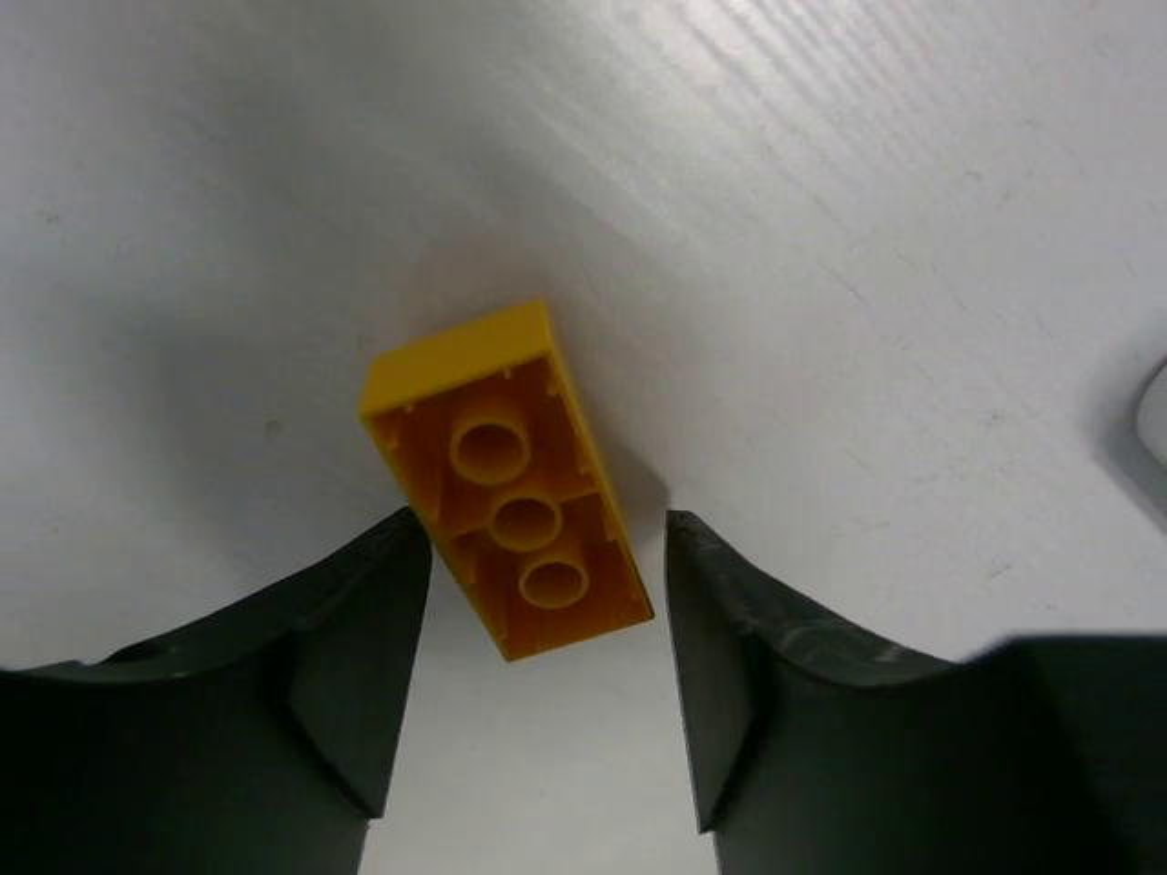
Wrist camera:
**need width of the orange lego
1) 6.3 cm
2) 3.1 cm
3) 0.8 cm
4) 1.5 cm**
2) 3.1 cm

